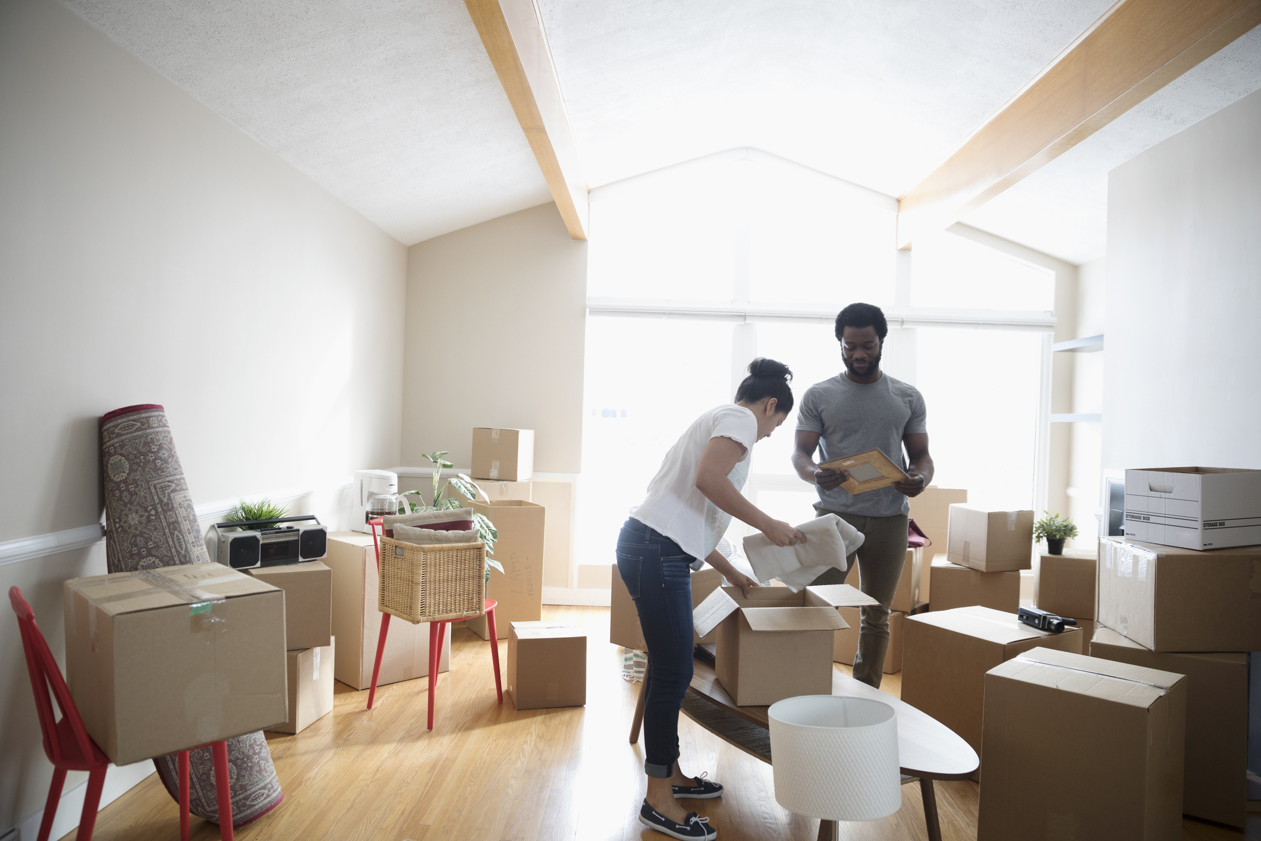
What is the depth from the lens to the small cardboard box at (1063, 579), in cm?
341.8
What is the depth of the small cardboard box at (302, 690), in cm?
286.9
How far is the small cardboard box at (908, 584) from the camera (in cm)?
371.5
